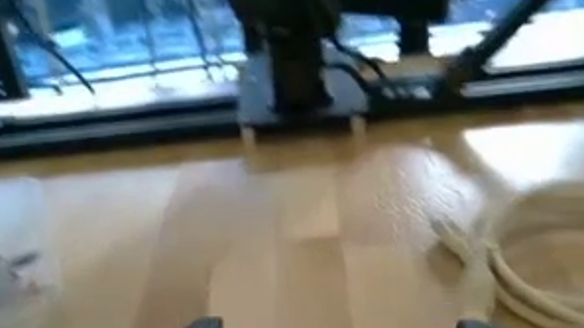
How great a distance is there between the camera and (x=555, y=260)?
0.420 metres

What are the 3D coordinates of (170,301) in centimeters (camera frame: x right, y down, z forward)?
(-8.3, 9.4, 42.5)

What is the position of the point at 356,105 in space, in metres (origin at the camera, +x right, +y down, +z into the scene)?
(0.063, -0.055, 0.630)

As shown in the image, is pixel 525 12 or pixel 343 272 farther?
pixel 525 12

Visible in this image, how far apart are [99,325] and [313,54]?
13.14 inches

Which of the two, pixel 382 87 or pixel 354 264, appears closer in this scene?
pixel 354 264

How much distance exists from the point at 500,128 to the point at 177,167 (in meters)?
0.303

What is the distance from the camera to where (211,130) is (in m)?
0.647

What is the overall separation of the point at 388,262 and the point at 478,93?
0.264m

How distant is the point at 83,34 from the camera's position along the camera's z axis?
10.415 ft

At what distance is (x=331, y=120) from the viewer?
2.063ft

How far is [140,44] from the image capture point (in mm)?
3183

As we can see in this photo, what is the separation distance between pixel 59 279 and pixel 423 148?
0.331m

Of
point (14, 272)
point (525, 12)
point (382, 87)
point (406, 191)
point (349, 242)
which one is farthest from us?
point (382, 87)

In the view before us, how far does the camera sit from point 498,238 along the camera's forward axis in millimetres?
417

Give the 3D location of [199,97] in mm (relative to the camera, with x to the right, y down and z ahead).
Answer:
(-101, -71, 701)

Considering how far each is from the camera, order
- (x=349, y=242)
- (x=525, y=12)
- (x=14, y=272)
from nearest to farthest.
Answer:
(x=14, y=272), (x=349, y=242), (x=525, y=12)

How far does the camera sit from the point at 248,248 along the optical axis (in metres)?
0.472

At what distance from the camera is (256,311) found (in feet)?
1.337

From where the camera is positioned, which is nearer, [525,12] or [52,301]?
[52,301]

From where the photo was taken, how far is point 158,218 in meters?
0.524

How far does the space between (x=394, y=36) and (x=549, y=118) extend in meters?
0.390

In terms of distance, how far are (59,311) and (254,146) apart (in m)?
0.262
